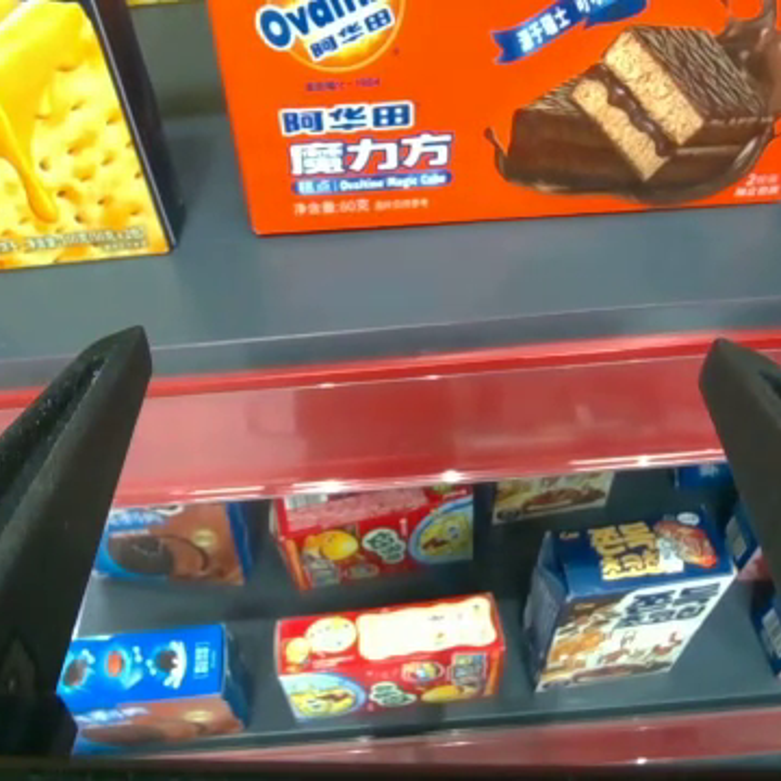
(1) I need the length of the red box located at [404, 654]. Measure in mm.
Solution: About 141 millimetres.
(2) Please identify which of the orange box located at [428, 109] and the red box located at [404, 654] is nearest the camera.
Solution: The orange box.
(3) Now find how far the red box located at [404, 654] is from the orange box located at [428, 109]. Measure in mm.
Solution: About 337 millimetres.
